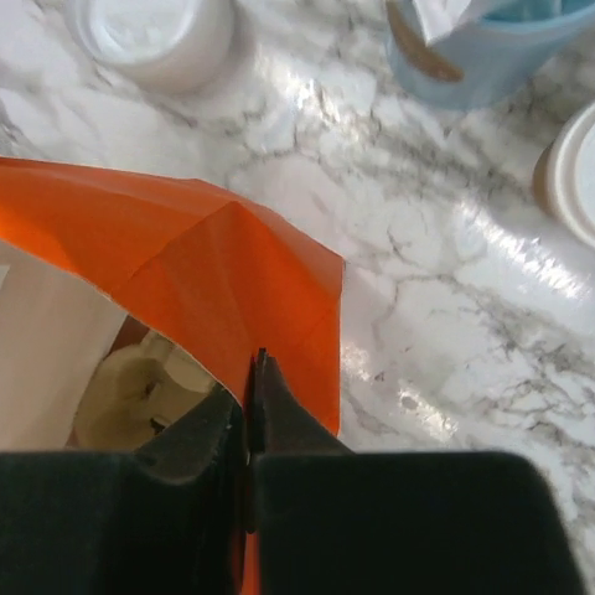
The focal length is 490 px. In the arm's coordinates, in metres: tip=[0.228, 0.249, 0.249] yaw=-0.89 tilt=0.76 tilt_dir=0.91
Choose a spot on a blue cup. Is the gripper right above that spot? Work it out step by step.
Blue cup: pixel (482, 62)
Where the gripper would land: (330, 286)
Error right in the image ~ 0.082 m
Error up in the image ~ 0.117 m
Image right, in the arm's axes = (cos(yaw), sin(yaw)) = (cos(-0.89), sin(-0.89)) = (0.629, -0.777)
Image up, in the arm's axes = (-sin(yaw), cos(yaw)) = (0.777, 0.629)
Move = error right * image right + error up * image up = 0.082 * (0.629, -0.777) + 0.117 * (0.777, 0.629) = (0.142, 0.010) m
Target = tip + move = (0.228, 0.249) + (0.142, 0.010) = (0.370, 0.259) m
Length of the move = sqrt(0.142**2 + 0.010**2) = 0.142 m
Lined up (within 0.02 m)? 0.142 >= 0.02, so no
